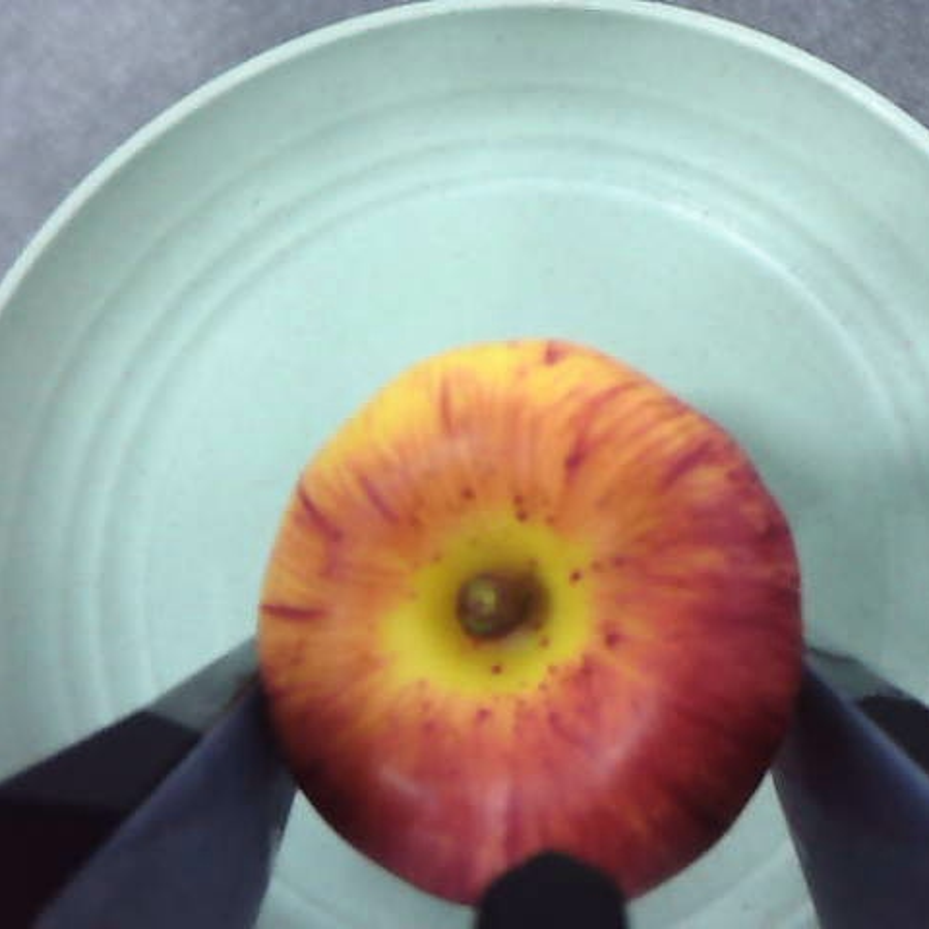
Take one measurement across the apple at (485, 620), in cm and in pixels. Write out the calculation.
Physical size ≈ 5.8 cm
Edges: (259, 629), (797, 610)
Apparent size = √((797 − 259)² + (629 − 610)²) = 538 px
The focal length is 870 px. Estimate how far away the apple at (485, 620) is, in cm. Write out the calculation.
Distance = focal length × physical size ÷ apparent size = 870 × 5.8 ÷ 538 = 9.4 cm
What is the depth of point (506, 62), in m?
0.172
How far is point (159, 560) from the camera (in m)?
0.172
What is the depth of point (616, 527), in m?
0.092
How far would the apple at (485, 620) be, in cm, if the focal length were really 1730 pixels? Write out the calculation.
Distance = focal length × physical size ÷ apparent size = 1730 × 5.8 ÷ 538 = 18.7 cm
